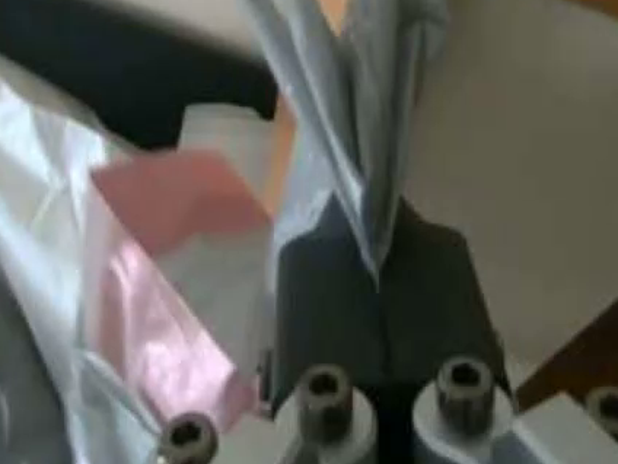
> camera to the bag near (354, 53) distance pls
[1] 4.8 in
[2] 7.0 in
1
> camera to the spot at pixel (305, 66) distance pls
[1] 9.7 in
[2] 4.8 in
2
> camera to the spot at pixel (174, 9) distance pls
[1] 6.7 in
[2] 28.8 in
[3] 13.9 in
2
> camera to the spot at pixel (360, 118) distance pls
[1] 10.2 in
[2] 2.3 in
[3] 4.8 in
3
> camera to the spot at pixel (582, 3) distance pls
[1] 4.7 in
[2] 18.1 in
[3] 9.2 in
3
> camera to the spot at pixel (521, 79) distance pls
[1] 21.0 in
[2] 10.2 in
2
